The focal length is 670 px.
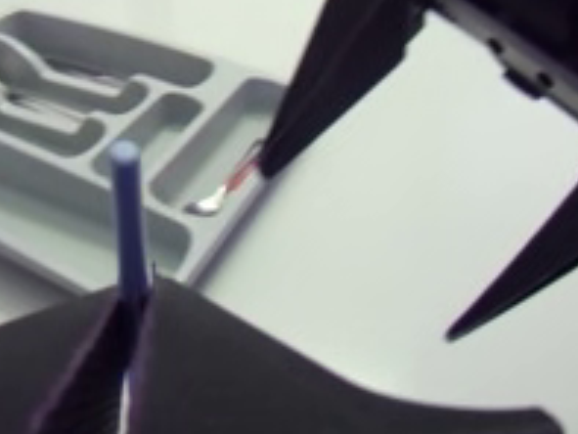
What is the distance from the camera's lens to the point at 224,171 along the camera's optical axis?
548 millimetres

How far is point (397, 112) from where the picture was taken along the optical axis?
625 millimetres

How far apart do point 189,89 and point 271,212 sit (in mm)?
136

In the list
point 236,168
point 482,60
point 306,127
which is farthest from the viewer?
point 482,60

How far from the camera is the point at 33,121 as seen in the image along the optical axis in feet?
1.81

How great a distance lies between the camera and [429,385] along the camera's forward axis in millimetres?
404

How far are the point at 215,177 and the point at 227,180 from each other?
0.01m

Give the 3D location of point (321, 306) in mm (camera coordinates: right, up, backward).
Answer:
(23, -61, -449)

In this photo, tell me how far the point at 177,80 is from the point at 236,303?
26.5 centimetres

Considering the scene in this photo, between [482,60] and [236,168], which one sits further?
[482,60]

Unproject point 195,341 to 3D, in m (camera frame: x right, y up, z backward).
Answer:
(-0.010, -0.015, -0.076)

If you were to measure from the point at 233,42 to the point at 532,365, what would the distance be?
478mm

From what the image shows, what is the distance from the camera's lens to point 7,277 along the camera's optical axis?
0.45m

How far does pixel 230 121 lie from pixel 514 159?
0.846 ft

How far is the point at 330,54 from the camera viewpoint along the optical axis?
7.80 inches

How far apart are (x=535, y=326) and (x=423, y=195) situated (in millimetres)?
151

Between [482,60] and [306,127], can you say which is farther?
[482,60]

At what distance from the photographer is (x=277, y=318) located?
44.0 cm

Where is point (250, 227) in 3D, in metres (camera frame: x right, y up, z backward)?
(-0.028, -0.008, -0.502)

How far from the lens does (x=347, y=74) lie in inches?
8.16

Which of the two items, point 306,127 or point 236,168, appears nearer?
point 306,127

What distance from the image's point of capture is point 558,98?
0.664 feet

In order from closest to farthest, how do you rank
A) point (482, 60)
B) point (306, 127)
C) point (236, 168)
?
point (306, 127) < point (236, 168) < point (482, 60)
